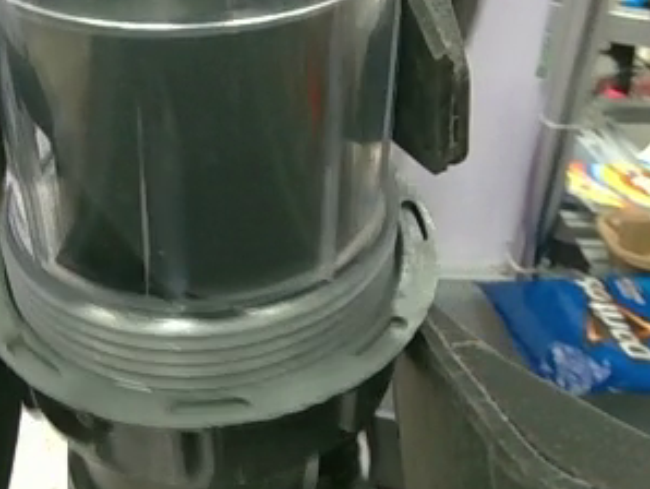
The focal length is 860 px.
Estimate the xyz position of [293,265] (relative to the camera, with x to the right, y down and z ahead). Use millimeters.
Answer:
(-4, 3, 109)

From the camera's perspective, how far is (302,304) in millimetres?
111

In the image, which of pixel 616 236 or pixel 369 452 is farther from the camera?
pixel 616 236

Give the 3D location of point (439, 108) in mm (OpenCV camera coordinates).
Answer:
(14, -17, 107)

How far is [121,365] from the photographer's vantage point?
107 mm

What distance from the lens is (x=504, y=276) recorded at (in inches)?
36.89

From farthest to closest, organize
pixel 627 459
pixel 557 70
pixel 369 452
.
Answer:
pixel 557 70
pixel 369 452
pixel 627 459

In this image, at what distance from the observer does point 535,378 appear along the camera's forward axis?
10.7 cm

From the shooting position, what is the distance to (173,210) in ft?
0.330

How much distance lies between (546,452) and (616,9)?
0.822 meters

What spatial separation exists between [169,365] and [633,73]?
1.432m

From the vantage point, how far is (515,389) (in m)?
0.102

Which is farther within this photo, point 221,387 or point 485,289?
point 485,289

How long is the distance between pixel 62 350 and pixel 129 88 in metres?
0.037

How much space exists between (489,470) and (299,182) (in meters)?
0.039

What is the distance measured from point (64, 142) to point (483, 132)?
0.814 m

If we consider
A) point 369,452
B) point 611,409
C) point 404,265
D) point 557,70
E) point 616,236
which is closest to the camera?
point 404,265

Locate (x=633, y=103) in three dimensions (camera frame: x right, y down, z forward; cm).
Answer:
(48.8, -22.5, 139.4)

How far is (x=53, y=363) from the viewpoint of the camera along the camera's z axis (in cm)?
10.9

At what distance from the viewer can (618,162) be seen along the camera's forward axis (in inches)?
47.89

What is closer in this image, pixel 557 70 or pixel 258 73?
pixel 258 73

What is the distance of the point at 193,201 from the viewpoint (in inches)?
3.95
